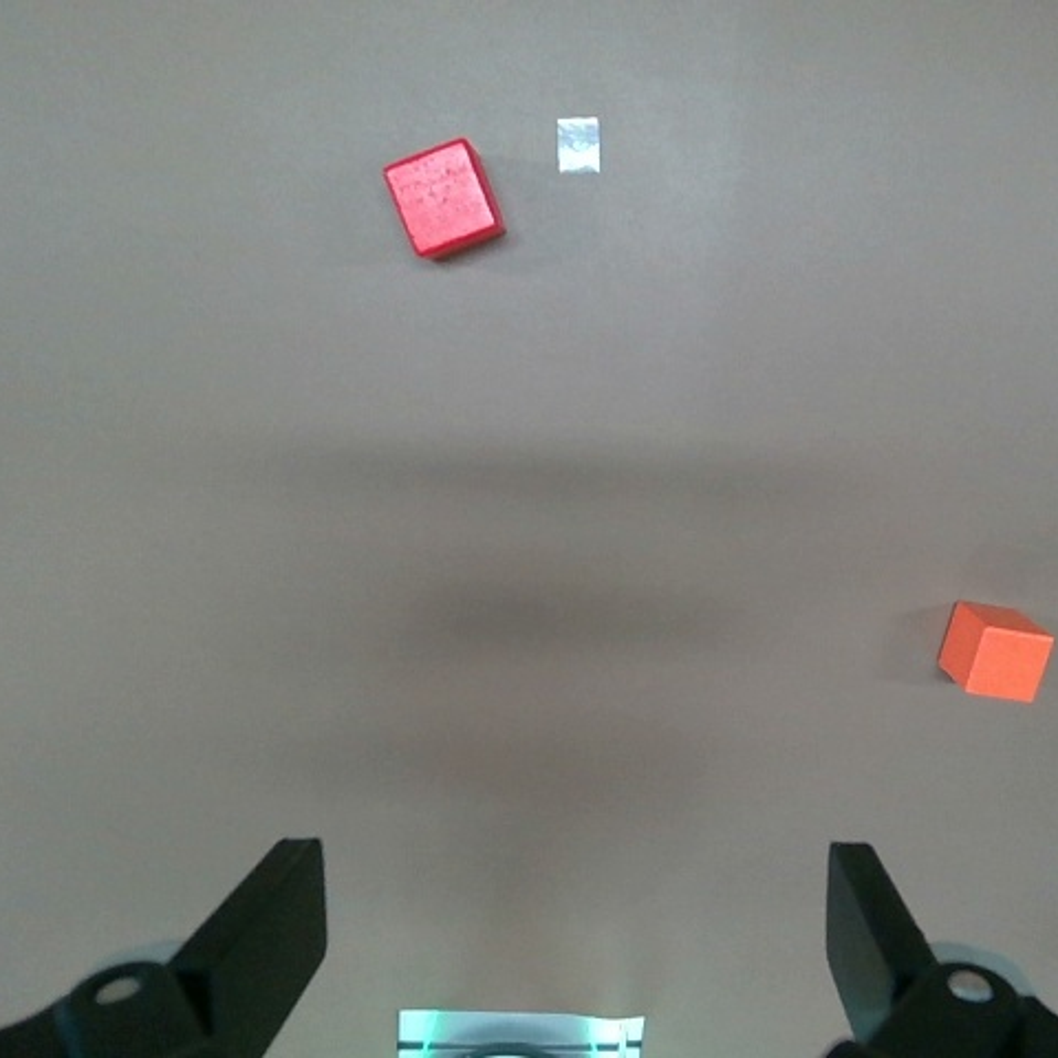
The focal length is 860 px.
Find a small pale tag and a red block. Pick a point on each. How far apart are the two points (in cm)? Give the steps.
Small pale tag: pixel (576, 146), depth ≈ 50.4 cm
Red block: pixel (444, 199), depth ≈ 46.2 cm
Gap across the image ≈ 8.4 cm
Depth gap = 50.4 - 46.2 = 4.2 cm
Distance = sqrt(gap across the image^2 + depth gap^2) = sqrt(8.4^2 + 4.2^2) = 9.4 cm
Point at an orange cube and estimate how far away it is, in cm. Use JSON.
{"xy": [995, 651], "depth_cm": 56.1}
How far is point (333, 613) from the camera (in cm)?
57.4
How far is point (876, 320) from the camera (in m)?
0.543
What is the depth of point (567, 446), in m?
0.553
